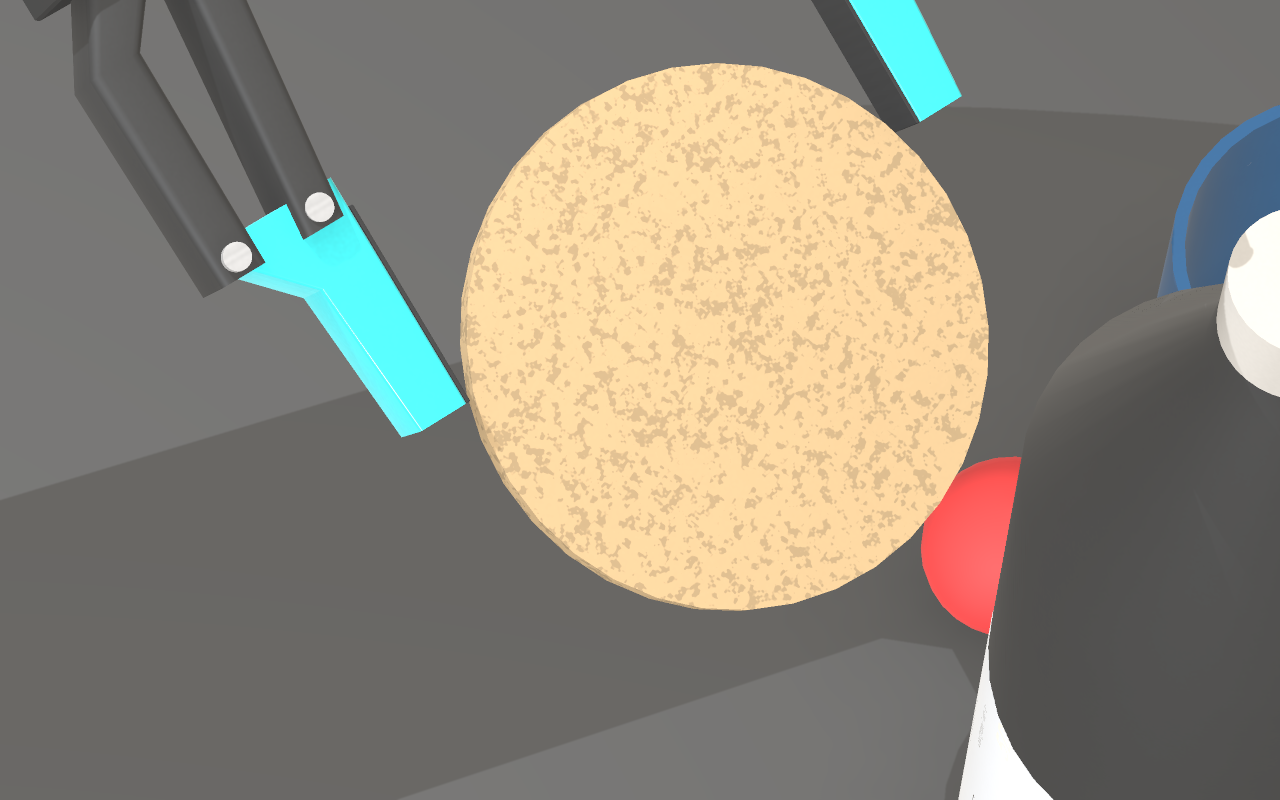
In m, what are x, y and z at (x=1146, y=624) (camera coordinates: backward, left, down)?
(-0.837, -0.092, 0.041)

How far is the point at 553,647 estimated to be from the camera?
3.607ft

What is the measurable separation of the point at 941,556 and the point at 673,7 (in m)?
0.185

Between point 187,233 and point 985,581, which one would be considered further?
point 985,581

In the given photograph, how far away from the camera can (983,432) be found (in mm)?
1128

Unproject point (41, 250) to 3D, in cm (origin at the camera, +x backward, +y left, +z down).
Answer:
(-114.9, 14.9, -3.7)

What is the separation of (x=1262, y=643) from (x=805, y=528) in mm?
137

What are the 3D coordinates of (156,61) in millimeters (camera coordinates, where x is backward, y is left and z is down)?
(-1176, 123, -86)

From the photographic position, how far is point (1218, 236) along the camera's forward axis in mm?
1094

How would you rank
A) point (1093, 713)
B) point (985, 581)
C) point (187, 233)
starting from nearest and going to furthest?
point (187, 233), point (1093, 713), point (985, 581)

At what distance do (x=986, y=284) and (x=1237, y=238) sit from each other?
0.073 metres

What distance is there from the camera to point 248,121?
27.61 inches

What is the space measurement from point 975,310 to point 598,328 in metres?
0.063

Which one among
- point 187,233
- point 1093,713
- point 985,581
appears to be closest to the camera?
point 187,233

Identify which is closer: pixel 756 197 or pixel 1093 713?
pixel 756 197

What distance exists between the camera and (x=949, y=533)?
1075 millimetres

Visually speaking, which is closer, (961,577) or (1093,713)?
(1093,713)

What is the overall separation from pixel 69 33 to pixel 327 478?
145mm

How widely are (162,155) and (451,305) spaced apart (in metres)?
0.448

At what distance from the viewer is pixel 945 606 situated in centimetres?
108.7

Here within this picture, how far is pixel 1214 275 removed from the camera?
1113 mm

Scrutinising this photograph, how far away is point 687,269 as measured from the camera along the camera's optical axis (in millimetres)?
725

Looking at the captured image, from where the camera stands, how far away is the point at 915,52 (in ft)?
2.411
